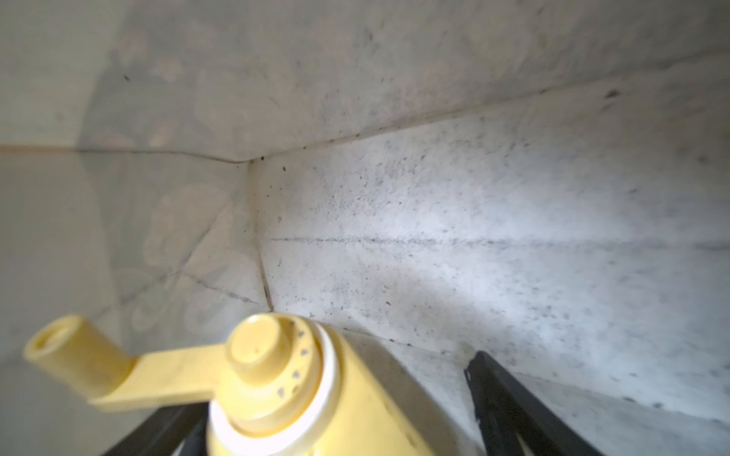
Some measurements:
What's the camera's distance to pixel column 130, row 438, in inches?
2.3 inches
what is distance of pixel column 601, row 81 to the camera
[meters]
0.080 meters
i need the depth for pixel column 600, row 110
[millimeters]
81 millimeters
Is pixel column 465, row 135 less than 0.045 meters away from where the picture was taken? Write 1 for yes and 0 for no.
0
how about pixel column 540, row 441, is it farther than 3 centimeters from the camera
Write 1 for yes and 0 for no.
1
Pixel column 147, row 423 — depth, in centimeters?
6.3 centimeters
